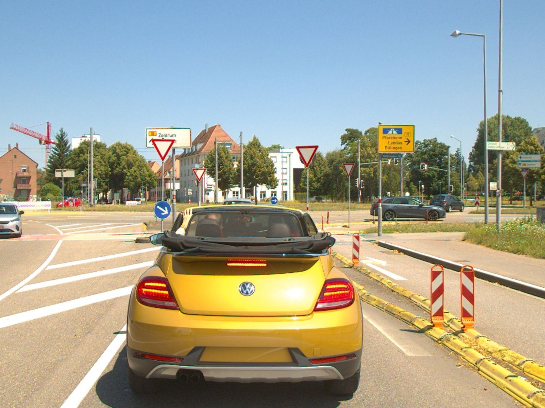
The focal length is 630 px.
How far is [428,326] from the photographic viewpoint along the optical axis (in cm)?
748

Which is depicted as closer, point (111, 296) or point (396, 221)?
point (111, 296)

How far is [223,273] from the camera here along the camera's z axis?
446 centimetres

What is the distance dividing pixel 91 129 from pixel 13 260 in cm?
5580

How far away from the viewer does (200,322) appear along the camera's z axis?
4.22 meters

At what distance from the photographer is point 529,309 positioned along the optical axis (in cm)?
917

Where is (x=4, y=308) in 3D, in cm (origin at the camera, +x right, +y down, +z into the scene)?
(-382, 142, 882)

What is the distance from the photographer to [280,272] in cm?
450

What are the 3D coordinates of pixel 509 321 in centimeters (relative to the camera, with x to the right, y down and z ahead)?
(303, 143, 816)

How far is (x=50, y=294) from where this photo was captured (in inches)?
394

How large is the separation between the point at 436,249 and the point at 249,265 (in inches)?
566

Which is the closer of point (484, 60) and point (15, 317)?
point (15, 317)

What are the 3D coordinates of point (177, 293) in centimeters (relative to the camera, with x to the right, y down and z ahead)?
(-67, 60, 439)

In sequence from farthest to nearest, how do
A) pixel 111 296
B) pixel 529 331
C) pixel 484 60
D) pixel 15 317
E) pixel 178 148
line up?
pixel 484 60 > pixel 178 148 > pixel 111 296 > pixel 15 317 > pixel 529 331

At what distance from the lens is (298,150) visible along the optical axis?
854 inches

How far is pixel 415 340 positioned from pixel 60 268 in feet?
31.2

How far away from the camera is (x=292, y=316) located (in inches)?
171

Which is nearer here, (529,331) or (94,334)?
(94,334)

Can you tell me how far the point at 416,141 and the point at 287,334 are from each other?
22528mm

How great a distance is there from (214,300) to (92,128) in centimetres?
6870

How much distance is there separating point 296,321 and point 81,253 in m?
14.7

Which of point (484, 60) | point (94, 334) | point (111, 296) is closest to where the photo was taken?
point (94, 334)

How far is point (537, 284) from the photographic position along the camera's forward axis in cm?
1087
